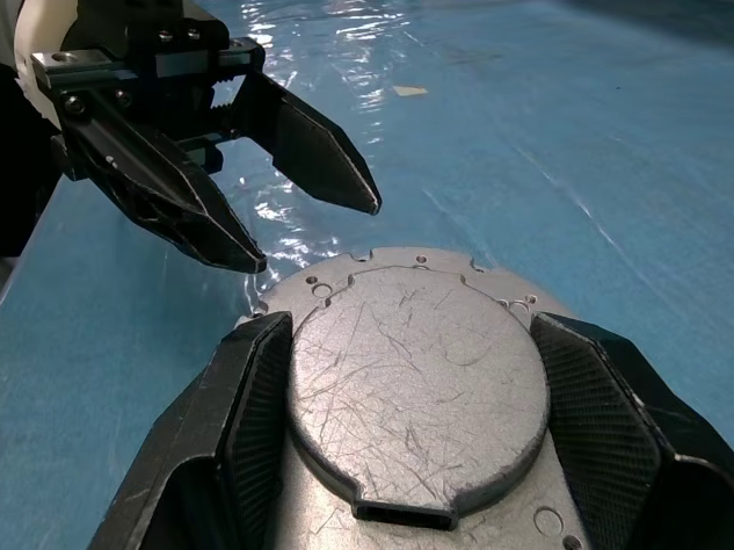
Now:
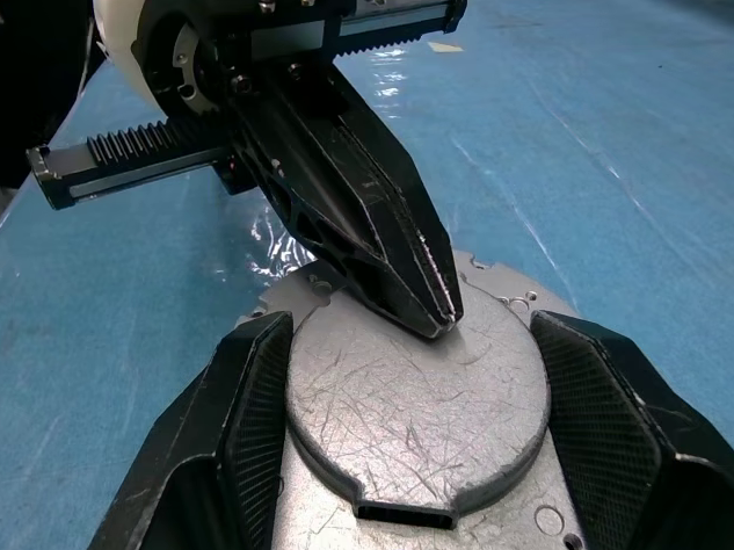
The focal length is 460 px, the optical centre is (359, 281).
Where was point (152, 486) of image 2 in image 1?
on the gripper
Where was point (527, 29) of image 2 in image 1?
[487, 62]
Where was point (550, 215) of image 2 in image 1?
[521, 258]
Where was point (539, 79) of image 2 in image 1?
[503, 114]
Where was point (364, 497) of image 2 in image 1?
moved
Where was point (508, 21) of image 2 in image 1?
[469, 56]
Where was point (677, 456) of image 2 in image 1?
on the gripper
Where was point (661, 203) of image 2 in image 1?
[629, 234]
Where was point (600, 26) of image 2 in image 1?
[557, 51]
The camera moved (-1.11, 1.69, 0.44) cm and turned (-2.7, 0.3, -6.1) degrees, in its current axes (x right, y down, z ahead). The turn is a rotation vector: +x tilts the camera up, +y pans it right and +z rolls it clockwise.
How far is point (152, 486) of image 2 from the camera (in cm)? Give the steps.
Match in image 1: it moves with the camera, so can't triangulate
Depth by eye ≈ 5.7 cm
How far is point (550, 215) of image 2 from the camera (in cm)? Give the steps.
Match in image 1: (521, 258)
Lens distortion: small
With the camera's turn undone = (521, 258) rotated by (2.7, -0.3, 6.1) degrees = (521, 254)
Shift in y = 254 - 215 = 39 px
Pixels from centre = 254 - 281 = -27 px
Depth = (focal length * move down - pixels from centre * move ahead) / shift = (460 * 1.69 - (-27) * 0.44) / 39 = (777.4 - (-11.88)) / 39 = 789.28 / 39 = 20.2 cm
